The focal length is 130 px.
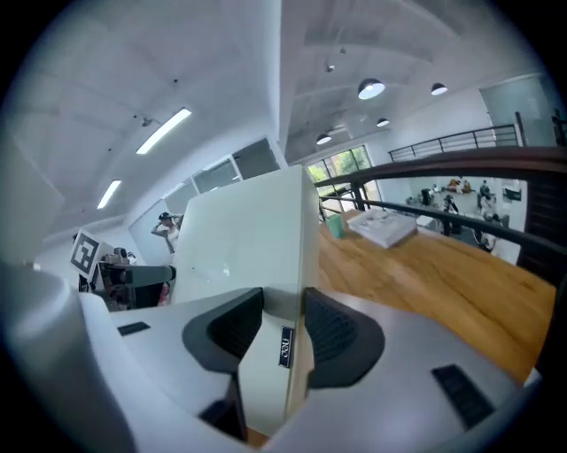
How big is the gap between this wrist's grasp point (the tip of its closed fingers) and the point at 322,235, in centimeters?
63.4

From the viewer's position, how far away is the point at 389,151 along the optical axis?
5.470 metres

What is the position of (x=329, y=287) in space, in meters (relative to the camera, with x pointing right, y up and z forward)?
(0.136, -0.195, 0.369)

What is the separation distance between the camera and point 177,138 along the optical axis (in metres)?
2.387

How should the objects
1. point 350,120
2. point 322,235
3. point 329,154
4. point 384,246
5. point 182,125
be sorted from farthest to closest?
point 329,154 → point 350,120 → point 182,125 → point 322,235 → point 384,246

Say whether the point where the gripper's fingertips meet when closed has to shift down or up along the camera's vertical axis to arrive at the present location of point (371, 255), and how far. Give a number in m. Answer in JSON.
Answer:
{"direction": "down", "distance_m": 0.055}

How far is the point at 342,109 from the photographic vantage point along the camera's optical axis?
392.2 centimetres

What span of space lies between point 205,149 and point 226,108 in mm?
1091

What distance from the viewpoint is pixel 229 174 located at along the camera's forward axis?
278.0 cm

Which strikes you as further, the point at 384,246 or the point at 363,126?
the point at 363,126

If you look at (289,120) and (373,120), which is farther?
(373,120)

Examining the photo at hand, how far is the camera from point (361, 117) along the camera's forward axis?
12.618ft

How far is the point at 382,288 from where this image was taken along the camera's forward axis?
0.273m

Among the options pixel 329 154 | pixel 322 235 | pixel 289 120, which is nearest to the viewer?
pixel 322 235

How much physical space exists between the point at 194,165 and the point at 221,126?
3.584 ft

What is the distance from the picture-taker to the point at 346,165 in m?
6.045

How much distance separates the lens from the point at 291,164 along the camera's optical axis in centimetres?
522.1

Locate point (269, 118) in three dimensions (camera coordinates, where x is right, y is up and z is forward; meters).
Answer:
(-0.316, 2.337, 2.491)

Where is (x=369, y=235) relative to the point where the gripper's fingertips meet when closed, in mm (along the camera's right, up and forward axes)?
(340, 5, 357)

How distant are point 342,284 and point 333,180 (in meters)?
1.153

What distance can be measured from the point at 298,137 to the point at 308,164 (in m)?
1.249

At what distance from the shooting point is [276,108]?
5.190ft

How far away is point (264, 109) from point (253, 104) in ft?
0.907

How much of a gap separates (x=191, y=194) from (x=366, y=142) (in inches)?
294.69

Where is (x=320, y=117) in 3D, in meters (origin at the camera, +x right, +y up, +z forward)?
(1.420, 4.178, 4.320)

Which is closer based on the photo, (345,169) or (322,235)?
(322,235)

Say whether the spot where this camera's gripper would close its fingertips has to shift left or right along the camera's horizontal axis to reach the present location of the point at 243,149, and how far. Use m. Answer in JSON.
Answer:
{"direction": "left", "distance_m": 0.915}
